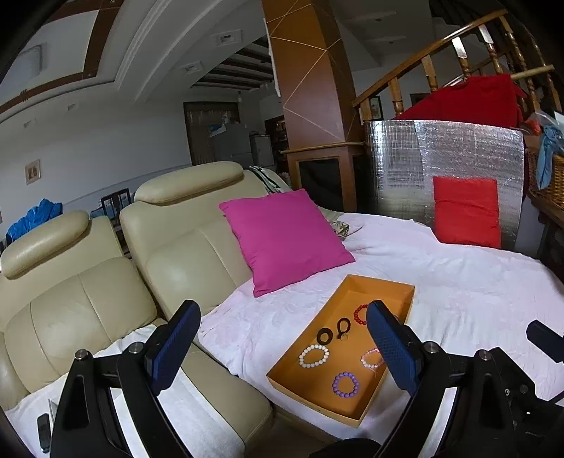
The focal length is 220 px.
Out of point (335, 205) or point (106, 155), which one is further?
point (106, 155)

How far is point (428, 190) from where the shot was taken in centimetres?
104.3

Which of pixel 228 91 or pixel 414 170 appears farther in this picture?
pixel 228 91

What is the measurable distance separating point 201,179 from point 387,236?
32.50 inches

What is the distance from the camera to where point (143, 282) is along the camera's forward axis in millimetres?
684

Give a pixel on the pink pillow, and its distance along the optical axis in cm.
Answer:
(285, 240), 73.7 cm

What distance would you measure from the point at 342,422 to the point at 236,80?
5.198m

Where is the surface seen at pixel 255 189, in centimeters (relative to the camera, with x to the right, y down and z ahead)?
(-13.5, -20.0, 109.2)

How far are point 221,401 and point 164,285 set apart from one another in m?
0.432

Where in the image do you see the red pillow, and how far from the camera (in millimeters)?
(467, 212), 796 millimeters

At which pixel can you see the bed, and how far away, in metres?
(458, 293), 0.460 metres

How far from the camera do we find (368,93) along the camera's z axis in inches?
42.57

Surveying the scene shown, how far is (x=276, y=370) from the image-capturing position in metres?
0.362

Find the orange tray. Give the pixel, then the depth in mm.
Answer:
[384,282], 520 mm

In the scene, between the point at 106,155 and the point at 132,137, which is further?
the point at 132,137

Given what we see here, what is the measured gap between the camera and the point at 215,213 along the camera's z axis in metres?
0.862

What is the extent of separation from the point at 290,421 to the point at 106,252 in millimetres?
871

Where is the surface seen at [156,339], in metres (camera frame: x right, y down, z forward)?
(-0.056, 0.048, 0.075)

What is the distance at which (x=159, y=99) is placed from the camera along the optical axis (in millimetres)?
3371

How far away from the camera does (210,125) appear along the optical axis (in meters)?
4.397

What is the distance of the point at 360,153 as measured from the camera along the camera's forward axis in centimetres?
120.1

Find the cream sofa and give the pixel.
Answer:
(87, 300)

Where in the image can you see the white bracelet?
(313, 356)
